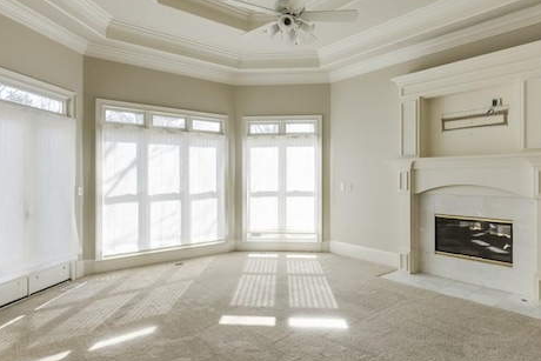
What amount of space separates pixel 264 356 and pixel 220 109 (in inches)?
176

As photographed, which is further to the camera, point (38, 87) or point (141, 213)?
point (141, 213)

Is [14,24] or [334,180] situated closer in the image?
[14,24]

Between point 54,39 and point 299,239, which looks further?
point 299,239

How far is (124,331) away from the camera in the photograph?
10.6 ft

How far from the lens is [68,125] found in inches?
183

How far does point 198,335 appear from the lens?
3.09 metres

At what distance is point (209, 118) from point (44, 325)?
12.4 ft

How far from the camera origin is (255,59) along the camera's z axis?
5.98 meters

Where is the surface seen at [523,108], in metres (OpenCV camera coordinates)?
(2.75, -0.78, 3.61)

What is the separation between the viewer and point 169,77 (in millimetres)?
5733

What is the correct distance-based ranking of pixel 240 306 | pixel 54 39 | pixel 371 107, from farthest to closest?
pixel 371 107 > pixel 54 39 > pixel 240 306

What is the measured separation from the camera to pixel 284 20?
10.6 ft

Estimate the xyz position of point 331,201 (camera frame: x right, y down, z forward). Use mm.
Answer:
(1086, 376, 6140)

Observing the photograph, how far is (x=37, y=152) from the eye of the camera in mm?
4166

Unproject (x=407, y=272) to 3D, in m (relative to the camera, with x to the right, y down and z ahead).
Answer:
(1.93, 1.29, 4.79)

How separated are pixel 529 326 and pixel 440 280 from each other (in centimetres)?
140

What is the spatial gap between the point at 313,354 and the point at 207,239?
147 inches

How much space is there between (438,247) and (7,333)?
4.82 m

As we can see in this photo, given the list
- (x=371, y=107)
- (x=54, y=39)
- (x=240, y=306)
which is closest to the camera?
(x=240, y=306)

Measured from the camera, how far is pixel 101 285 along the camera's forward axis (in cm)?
456

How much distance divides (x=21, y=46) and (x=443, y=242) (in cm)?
560

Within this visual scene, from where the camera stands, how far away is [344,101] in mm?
5901
